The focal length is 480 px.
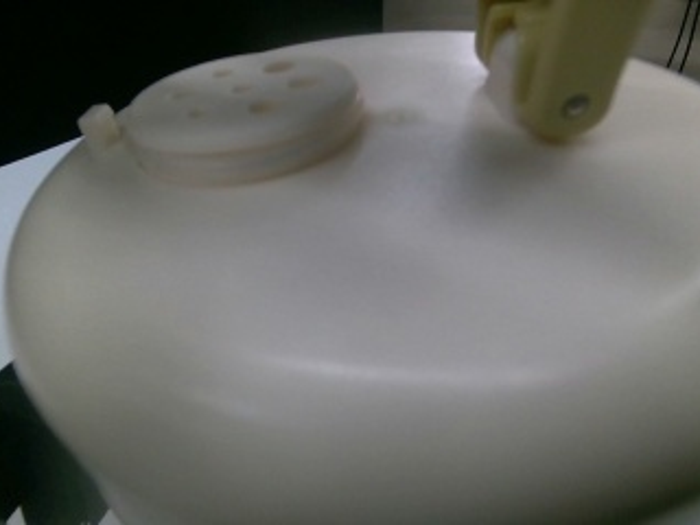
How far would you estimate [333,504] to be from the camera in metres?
0.035

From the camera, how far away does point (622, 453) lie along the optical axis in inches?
1.37

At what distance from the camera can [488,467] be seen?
3.4cm

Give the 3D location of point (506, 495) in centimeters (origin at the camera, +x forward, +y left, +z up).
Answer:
(3.4, -1.1, -1.7)

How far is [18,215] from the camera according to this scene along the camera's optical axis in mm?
287

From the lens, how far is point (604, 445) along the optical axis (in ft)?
0.113

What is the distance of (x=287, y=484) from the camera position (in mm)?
35

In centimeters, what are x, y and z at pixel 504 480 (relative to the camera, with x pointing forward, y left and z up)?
(3.4, -1.1, -1.5)

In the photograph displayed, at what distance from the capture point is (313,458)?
0.115ft

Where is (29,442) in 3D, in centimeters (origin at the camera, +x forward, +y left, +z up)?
(4.9, 3.3, -1.9)

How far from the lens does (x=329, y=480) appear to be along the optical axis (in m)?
0.035

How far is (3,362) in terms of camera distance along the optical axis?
18.8 centimetres
